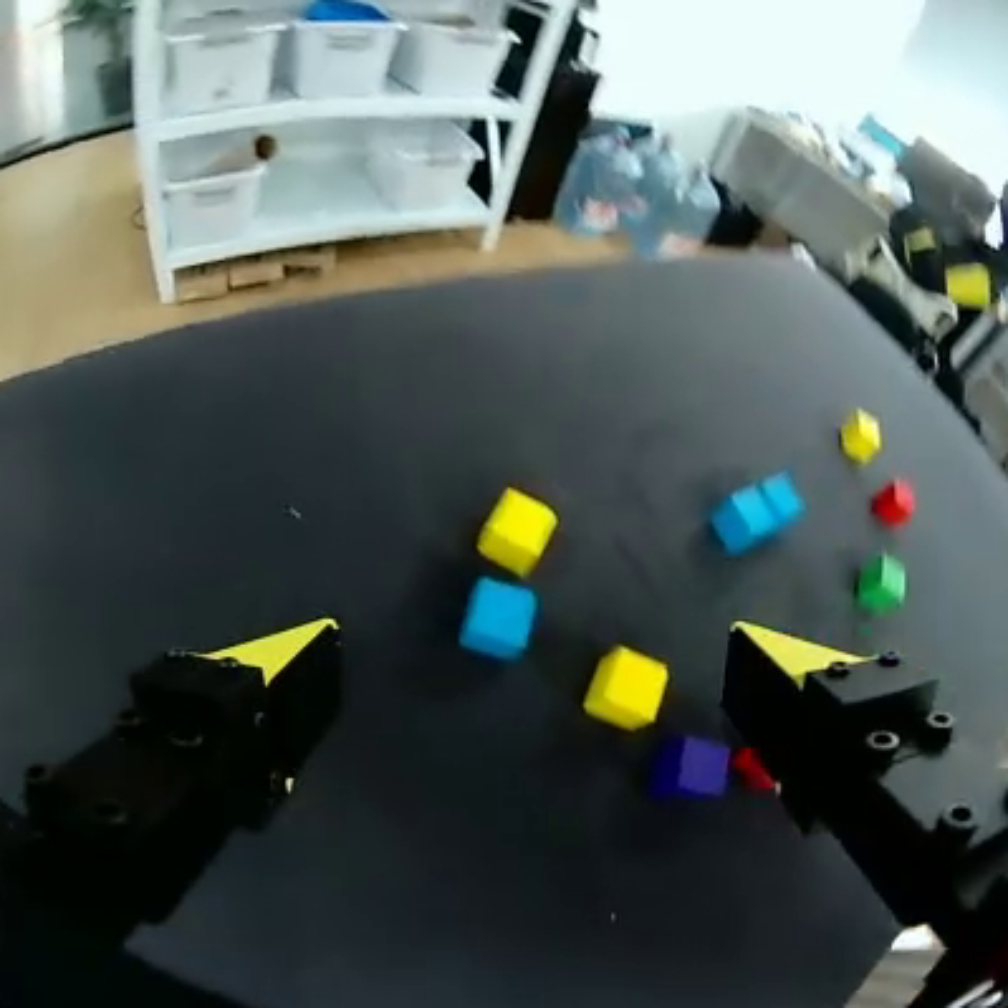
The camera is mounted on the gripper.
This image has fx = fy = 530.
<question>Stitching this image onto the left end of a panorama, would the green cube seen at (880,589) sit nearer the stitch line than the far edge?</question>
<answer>Yes.</answer>
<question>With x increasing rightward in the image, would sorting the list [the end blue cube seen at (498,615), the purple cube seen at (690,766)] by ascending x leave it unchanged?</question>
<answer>Yes.</answer>
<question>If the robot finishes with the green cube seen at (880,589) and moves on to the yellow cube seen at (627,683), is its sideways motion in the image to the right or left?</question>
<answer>Left.</answer>
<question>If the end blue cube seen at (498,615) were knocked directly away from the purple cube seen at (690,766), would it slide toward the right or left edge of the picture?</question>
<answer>Left.</answer>
